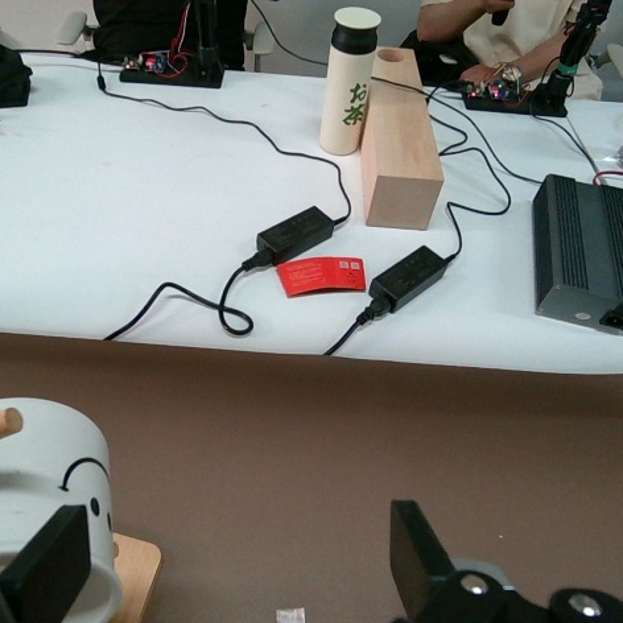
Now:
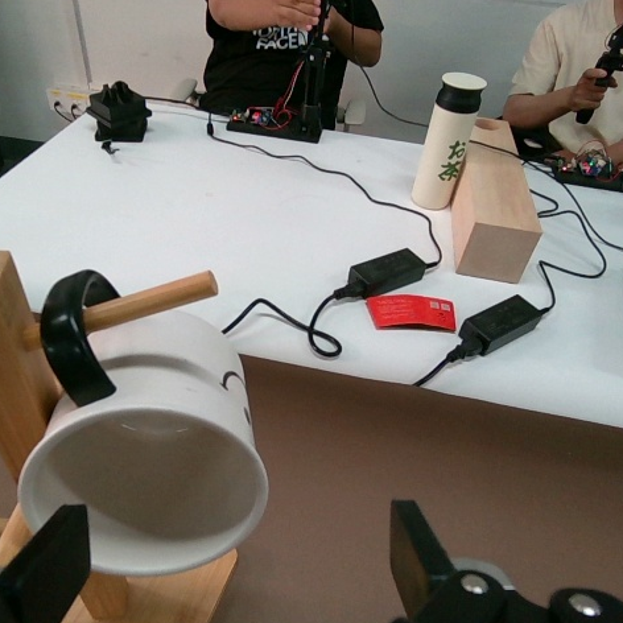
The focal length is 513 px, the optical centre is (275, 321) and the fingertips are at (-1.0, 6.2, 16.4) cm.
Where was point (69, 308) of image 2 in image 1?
out of view
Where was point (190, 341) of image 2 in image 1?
[29, 441]
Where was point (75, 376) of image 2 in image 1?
out of view
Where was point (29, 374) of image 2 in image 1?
out of view
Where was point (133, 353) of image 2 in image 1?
out of view
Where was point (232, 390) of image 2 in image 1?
[76, 486]
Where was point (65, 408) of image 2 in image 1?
out of view
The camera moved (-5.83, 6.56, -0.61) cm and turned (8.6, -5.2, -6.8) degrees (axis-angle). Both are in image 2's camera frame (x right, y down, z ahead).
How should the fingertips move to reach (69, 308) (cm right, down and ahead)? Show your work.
In image 1: out of view, so can't triangulate
Estimated depth ≈ 18.8 cm
Right of the camera = (x − centre x) × depth / focal length = (69 − 275) × 18.8 / 513 = -7.5 cm
Down from the camera = (y − centre y) × depth / focal length = (308 − 321) × 18.8 / 513 = -0.5 cm
Offset = (right, down, depth) − fingertips = (-7.5, -0.5, 18.8) − (-1.0, 6.2, 16.4) = (-6.5, -6.7, 2.4) cm
Between the fingers? no
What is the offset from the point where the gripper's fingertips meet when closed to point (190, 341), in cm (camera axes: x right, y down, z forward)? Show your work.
In image 1: (29, 441)
Lens distortion: small
Corrected for the turn = (29, 441) rotated by (-8.6, 5.2, 6.8) degrees = (58, 491)
Parallax in y = 491 − 341 = 150 px
Pixels from centre = 491 − 321 = 170 px
Depth = (focal length × move down − pixels from centre × move ahead) / parallax = (513 × 6.56 − 170 × (-0.61)) / 150 = (3365.28 − (-103.7)) / 150 = 3468.98 / 150 = 23.1 cm
Right of the camera = (x − centre x) × depth / focal length = (190 − 275) × 23.1 / 513 = -3.8 cm
Down from the camera = (y − centre y) × depth / focal length = (341 − 321) × 23.1 / 513 = 0.9 cm
Offset = (right, down, depth) − fingertips = (-3.8, 0.9, 23.1) − (-1.0, 6.2, 16.4) = (-2.8, -5.3, 6.7) cm
Between the fingers? no
